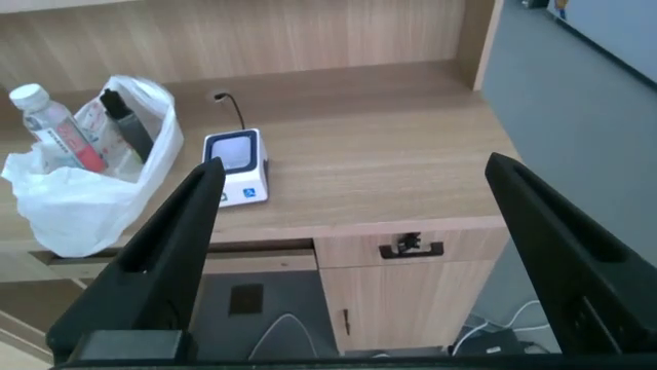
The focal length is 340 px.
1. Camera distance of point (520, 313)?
1.115 m.
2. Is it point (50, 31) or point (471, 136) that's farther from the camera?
Point (50, 31).
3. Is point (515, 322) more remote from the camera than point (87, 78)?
Yes.
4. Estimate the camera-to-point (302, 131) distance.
0.566 m.
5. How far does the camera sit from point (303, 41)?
0.638 m.
